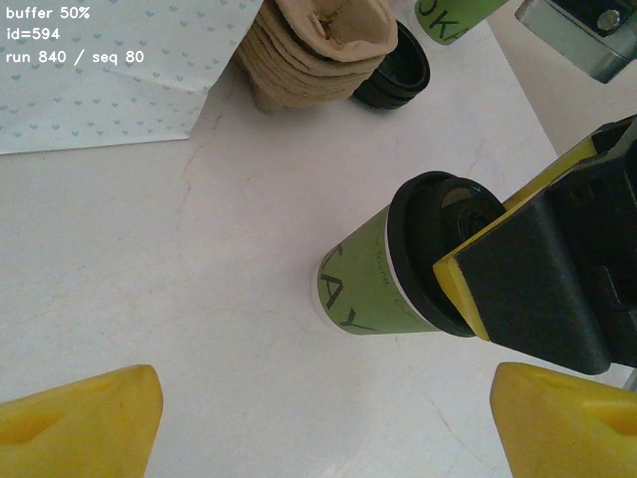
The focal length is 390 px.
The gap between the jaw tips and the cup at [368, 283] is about 12.2 centimetres.
